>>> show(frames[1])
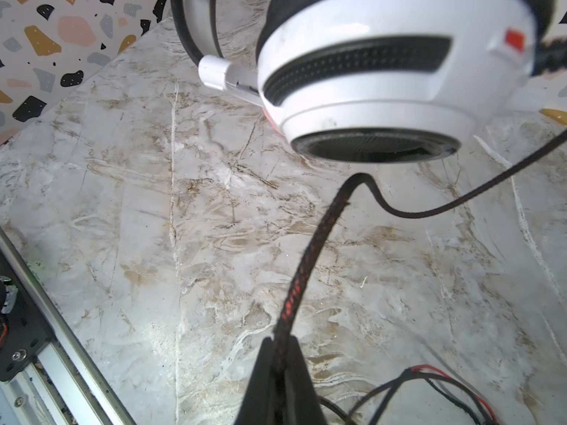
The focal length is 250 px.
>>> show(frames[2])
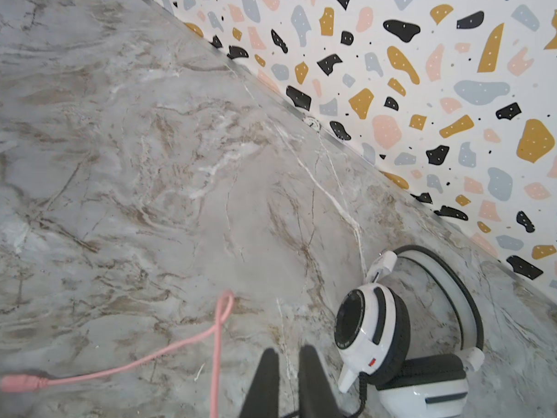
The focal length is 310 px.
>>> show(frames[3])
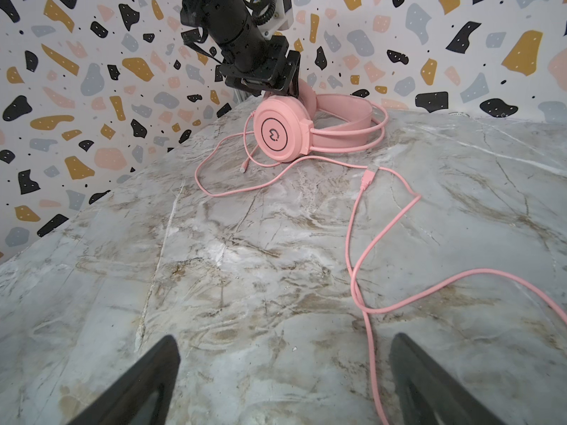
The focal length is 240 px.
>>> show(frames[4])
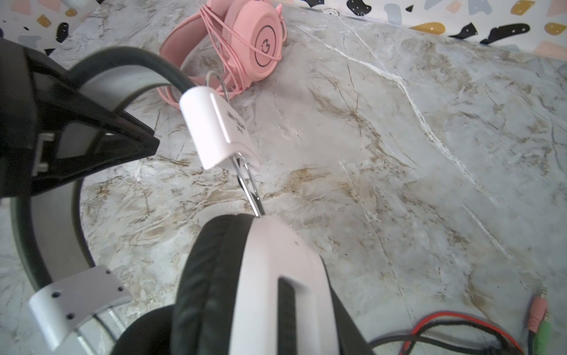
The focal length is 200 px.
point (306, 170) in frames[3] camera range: 39.9 cm
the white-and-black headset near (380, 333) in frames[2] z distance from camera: 33.1 cm
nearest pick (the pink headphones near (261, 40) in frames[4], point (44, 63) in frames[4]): point (44, 63) in frames[4]
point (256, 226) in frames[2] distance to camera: 45.3 cm
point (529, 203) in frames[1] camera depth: 37.4 cm
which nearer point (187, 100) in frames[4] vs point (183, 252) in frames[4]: point (187, 100) in frames[4]
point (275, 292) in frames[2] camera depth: 41.9 cm
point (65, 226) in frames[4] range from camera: 14.8 cm
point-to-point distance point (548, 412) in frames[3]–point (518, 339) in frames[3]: 4.3 cm
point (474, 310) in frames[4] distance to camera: 21.3 cm
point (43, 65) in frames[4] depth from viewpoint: 11.1 cm
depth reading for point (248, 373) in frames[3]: 21.4 cm
